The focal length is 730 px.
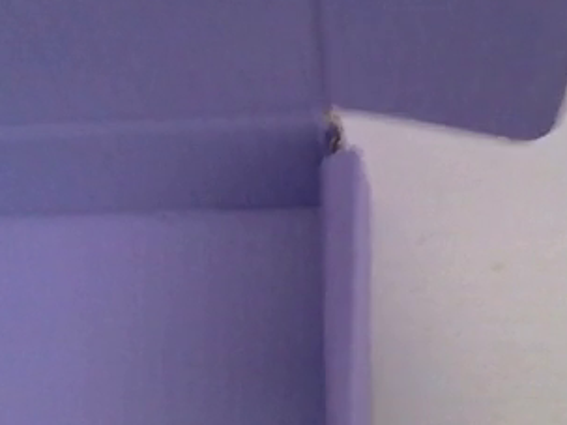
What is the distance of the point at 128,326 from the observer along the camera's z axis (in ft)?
0.545

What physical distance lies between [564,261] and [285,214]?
6.3 centimetres

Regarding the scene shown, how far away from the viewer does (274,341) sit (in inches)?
6.37

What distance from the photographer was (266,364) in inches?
6.34

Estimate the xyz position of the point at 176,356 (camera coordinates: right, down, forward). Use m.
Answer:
(-0.024, 0.033, 0.163)

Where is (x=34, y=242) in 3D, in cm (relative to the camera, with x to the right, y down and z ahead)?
(-5.8, 0.7, 17.3)

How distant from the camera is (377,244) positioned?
0.164 metres

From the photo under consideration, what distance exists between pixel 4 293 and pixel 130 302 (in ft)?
0.099

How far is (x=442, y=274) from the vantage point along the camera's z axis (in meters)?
0.161

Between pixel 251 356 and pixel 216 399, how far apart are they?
1.2 cm

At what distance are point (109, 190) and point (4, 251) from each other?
0.120ft

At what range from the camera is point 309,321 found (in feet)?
0.531

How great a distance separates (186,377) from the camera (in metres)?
0.162

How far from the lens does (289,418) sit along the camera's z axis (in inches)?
6.22

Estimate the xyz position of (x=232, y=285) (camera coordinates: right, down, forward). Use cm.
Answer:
(-1.1, 1.7, 16.6)

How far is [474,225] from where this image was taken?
0.535 feet

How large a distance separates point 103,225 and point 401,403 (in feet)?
0.260

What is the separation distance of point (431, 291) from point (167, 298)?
60 mm
